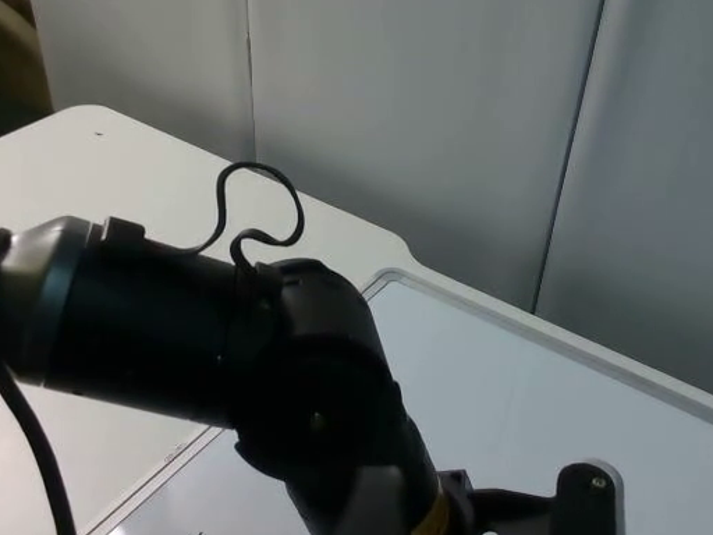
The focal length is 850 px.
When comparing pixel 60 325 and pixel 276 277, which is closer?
pixel 60 325

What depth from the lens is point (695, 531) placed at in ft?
1.98

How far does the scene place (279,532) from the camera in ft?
1.93

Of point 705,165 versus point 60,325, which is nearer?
point 60,325

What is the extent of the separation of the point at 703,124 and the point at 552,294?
0.24 meters

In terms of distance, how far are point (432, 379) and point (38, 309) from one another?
51.0 cm

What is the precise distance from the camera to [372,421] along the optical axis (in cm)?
26.5

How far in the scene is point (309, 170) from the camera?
1009 mm

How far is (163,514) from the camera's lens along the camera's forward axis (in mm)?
598

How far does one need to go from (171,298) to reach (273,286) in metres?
0.04

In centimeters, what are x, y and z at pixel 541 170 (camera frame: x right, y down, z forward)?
(17.4, -9.1, 80.3)

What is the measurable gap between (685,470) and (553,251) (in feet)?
0.86

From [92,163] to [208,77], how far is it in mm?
174

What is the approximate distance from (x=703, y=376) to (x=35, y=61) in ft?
4.84

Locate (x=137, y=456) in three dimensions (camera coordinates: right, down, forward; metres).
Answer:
(-0.167, 0.144, 0.645)

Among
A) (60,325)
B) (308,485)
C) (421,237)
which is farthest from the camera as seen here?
(421,237)

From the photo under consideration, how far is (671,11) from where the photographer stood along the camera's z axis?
0.66 m

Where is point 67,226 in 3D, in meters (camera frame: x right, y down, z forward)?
(-0.086, -0.012, 0.256)

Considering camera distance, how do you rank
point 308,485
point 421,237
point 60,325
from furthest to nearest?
point 421,237, point 308,485, point 60,325

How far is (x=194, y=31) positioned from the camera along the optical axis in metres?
1.01

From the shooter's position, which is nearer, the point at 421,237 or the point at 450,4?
the point at 450,4

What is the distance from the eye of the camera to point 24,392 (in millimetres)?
696

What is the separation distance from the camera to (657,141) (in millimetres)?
715
